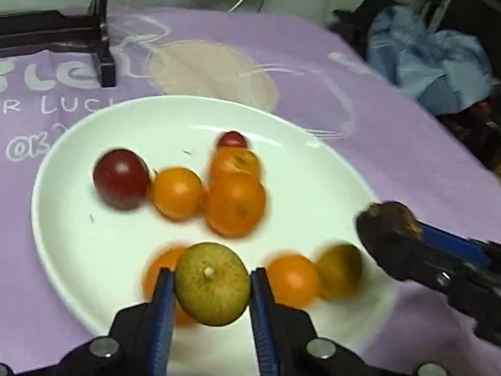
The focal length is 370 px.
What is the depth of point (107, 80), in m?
0.385
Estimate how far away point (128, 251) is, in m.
0.233
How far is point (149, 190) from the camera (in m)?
0.248
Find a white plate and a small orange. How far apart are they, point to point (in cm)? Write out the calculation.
White plate: pixel (95, 251), depth ≈ 22.4 cm
Small orange: pixel (235, 204), depth ≈ 23.7 cm
Gap in the image plane ≈ 9.4 cm
Depth gap = 23.7 - 22.4 = 1.3 cm
Straight-line distance = √(gap in the image plane² + depth gap²) = √(9.4² + 1.3²) = 9.5 cm
